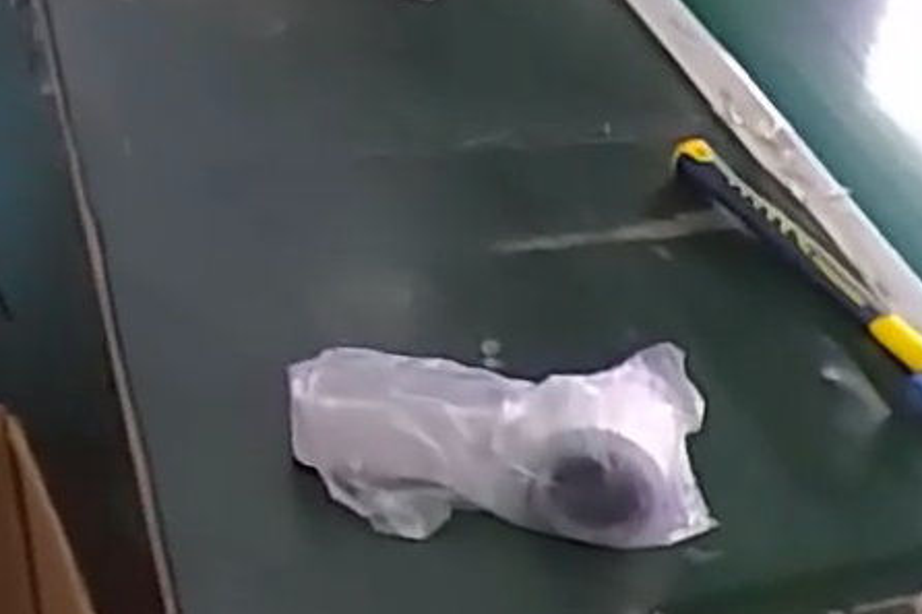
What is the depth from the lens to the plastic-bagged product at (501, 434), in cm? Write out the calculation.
Edges: (291, 437), (700, 429)
Real size parallel to the image plane ≈ 17.8 cm
Size in pixels = √((700 - 291)² + (437 - 429)²) = 409 px
Focal length ≈ 1400 px
Distance = focal length · real size / size in pixels = 1400 · 17.8 / 409 = 60.9 cm
